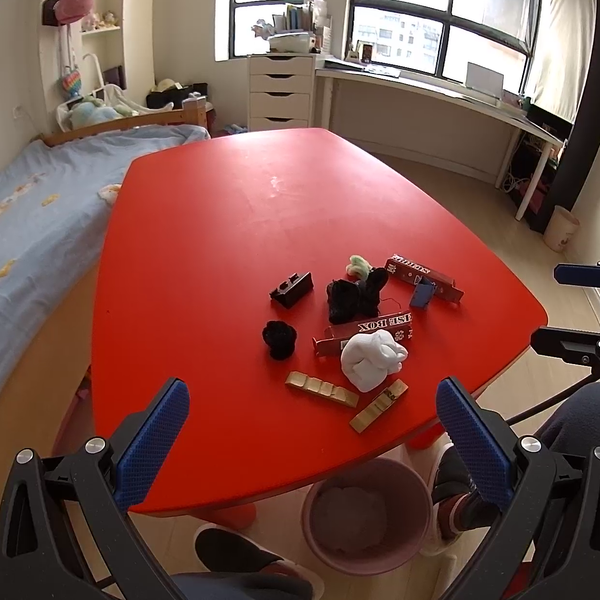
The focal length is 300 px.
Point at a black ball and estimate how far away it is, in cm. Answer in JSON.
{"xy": [279, 339], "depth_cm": 24.2}
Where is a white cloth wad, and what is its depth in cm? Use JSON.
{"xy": [370, 358], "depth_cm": 20.8}
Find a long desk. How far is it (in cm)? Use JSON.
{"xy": [455, 97], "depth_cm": 107.6}
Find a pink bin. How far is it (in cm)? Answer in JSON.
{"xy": [368, 513], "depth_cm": 50.2}
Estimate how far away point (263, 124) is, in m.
1.372
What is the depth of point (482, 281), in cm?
33.4
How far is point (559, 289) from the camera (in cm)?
109.7
